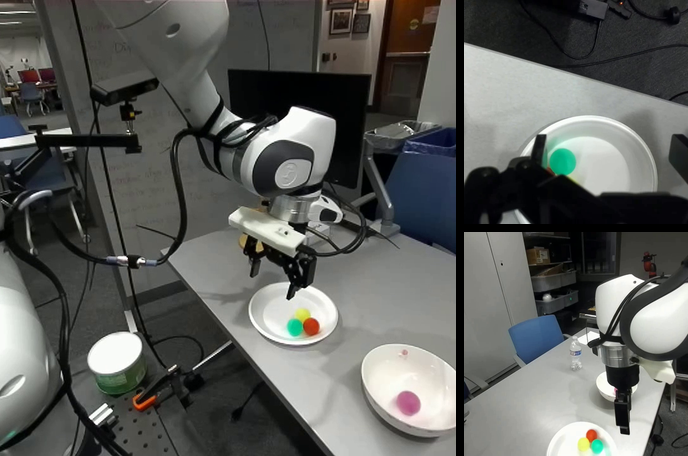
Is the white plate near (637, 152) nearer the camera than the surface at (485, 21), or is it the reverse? white plate near (637, 152)
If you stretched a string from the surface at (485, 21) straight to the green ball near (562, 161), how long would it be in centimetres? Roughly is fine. 87
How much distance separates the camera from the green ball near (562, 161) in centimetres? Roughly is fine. 33
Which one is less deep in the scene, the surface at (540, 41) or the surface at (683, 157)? surface at (683, 157)
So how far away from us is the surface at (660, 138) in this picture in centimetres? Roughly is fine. 39
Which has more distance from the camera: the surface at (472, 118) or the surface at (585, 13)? surface at (585, 13)
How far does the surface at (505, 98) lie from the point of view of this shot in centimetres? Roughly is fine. 33
